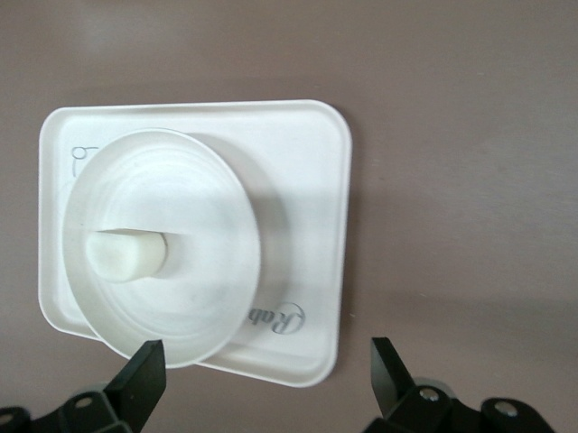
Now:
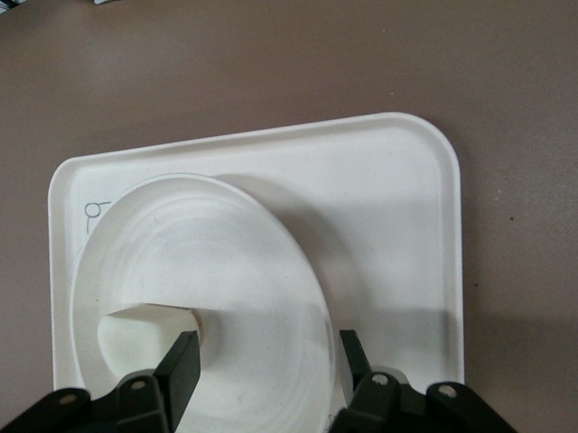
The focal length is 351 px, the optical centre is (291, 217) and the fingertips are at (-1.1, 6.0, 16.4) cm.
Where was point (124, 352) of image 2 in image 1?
[108, 257]
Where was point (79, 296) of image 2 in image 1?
[68, 219]
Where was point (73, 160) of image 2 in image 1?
[65, 109]
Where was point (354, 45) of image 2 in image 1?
[292, 47]
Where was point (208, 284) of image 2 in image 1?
[174, 215]
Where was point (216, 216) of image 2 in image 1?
[184, 164]
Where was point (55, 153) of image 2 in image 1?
[45, 102]
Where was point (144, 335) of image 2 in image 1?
[125, 244]
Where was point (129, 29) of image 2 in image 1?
[120, 5]
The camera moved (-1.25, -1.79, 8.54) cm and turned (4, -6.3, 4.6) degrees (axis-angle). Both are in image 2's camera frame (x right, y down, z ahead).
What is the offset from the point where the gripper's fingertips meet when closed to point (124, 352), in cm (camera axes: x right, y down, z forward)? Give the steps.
Match in image 1: (108, 257)
Lens distortion: small
Corrected for the turn = (108, 257) rotated by (-4, 6.3, -4.6) degrees = (157, 292)
Shift in y = 292 - 352 = -60 px
Pixels from centre = 292 - 217 = 75 px
Depth = (focal length · move down - pixels from centre · move ahead) / shift = (351 · (-1.79) - 75 · 8.54) / (-60) = (-628.29 - 640.5) / (-60) = -1268.79 / (-60) = 21.1 cm
Right of the camera = (x - centre x) · depth / focal length = (124 - 291) · 21.1 / 351 = -10.0 cm
Down from the camera = (y - centre y) · depth / focal length = (352 - 217) · 21.1 / 351 = 8.1 cm
Offset = (right, down, depth) - fingertips = (-10.0, 8.1, 21.1) - (-1.1, 6.0, 16.4) = (-8.9, 2.1, 4.7) cm
Is that point where the fingertips would close? no
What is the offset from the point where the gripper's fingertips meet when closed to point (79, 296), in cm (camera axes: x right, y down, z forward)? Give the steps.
Match in image 1: (68, 219)
Lens distortion: small
Corrected for the turn = (68, 219) rotated by (-4, 6.3, -4.6) degrees = (120, 258)
Shift in x = 120 - 79 = 41 px
Pixels from centre = 120 - 291 = -171 px
Depth = (focal length · move right - pixels from centre · move ahead) / shift = (351 · (-1.25) - (-171) · 8.54) / 41 = (-438.75 - (-1460.34)) / 41 = 1021.59 / 41 = 24.9 cm
Right of the camera ≈ -15.2 cm
Down from the camera ≈ 5.6 cm
Offset = (right, down, depth) - fingertips = (-15.2, 5.6, 24.9) - (-1.1, 6.0, 16.4) = (-14.1, -0.4, 8.5) cm
Is that point where the fingertips would close? no
